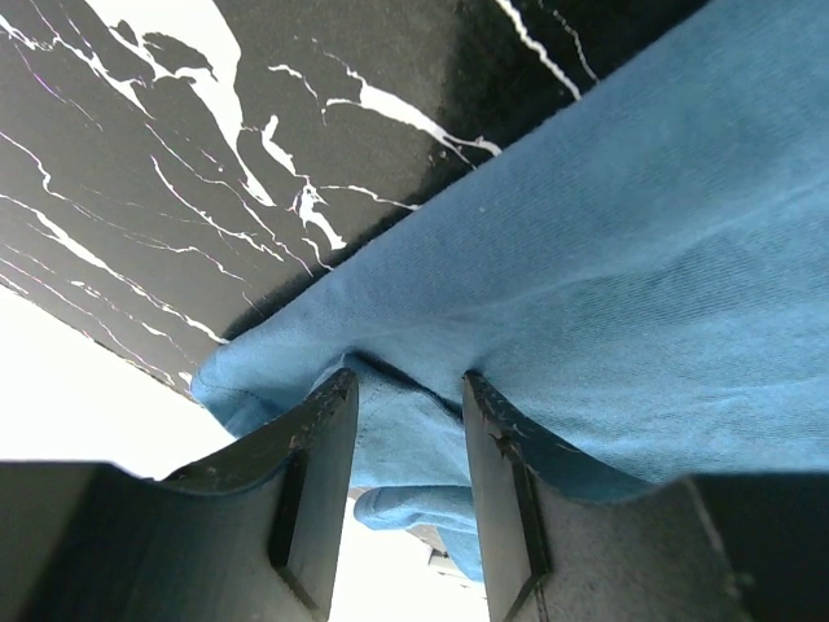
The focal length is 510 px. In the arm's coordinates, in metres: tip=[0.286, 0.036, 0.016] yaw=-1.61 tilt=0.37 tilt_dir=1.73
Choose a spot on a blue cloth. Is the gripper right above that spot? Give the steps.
Blue cloth: at (626, 271)
Where the gripper would land: (412, 375)
Gap right in the image ≈ 0.042 m
Gap up in the image ≈ 0.064 m
Image right, in the arm's axes = (cos(yaw), sin(yaw)) = (cos(-1.61), sin(-1.61)) = (-0.039, -0.999)
Image up, in the arm's axes = (-sin(yaw), cos(yaw)) = (0.999, -0.039)
Move = gap right × image right + gap up × image up = 0.042 × (-0.039, -0.999) + 0.064 × (0.999, -0.039) = (0.062, -0.044) m
New position = tip + move = (0.286, 0.036) + (0.062, -0.044) = (0.348, -0.008) m
Length of the move = √(0.062² + (-0.044)²) = 0.076 m
Lined up (within 0.02 m)? 0.076 ≥ 0.02, so no
